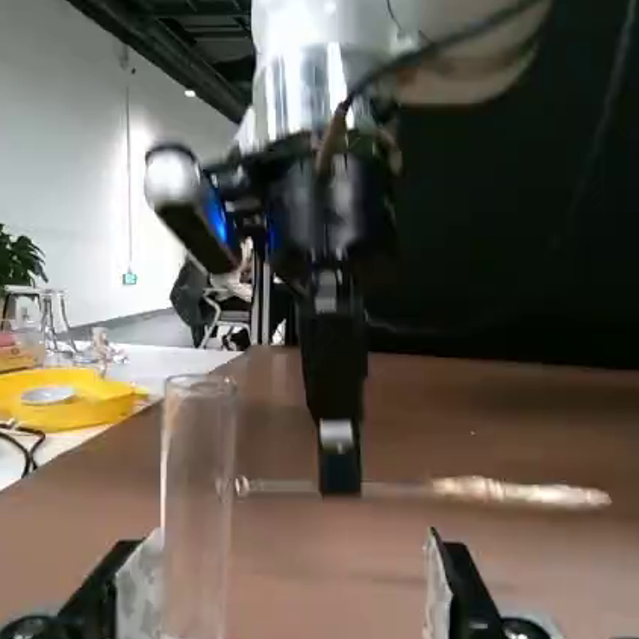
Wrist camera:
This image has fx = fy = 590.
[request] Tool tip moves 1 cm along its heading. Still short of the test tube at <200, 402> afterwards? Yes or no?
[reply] Yes
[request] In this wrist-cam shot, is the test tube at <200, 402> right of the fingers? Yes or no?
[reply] No
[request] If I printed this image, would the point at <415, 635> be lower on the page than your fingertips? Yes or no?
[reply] Yes
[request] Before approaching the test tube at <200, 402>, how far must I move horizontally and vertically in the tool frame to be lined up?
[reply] 2.9 cm to the left; 3.8 cm up
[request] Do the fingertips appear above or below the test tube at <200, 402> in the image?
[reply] Below
